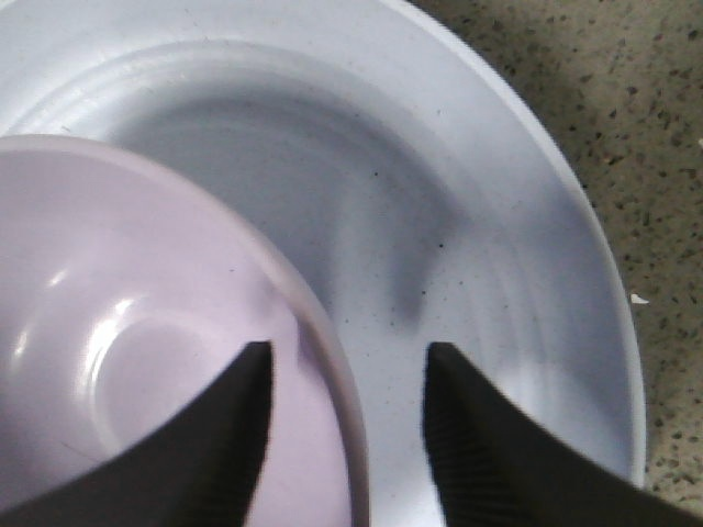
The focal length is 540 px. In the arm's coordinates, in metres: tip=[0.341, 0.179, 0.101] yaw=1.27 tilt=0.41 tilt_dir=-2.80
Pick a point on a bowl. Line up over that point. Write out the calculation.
Bowl: at (137, 284)
Spot straight below the gripper: (372, 355)
Error right in the image ≈ -0.068 m
Error up in the image ≈ 0.016 m
Image right, in the arm's axes = (cos(yaw), sin(yaw)) = (cos(1.27), sin(1.27)) = (0.296, 0.955)
Image up, in the arm's axes = (-sin(yaw), cos(yaw)) = (-0.955, 0.296)
Move = error right × image right + error up × image up = -0.068 × (0.296, 0.955) + 0.016 × (-0.955, 0.296) = (-0.035, -0.060) m
Target = tip + move = (0.341, 0.179) + (-0.035, -0.060) = (0.306, 0.119) m
Length of the move = √((-0.035)² + (-0.060)²) = 0.069 m
Lined up to begin with (within 0.02 m)? 0.069 ≥ 0.02, so no
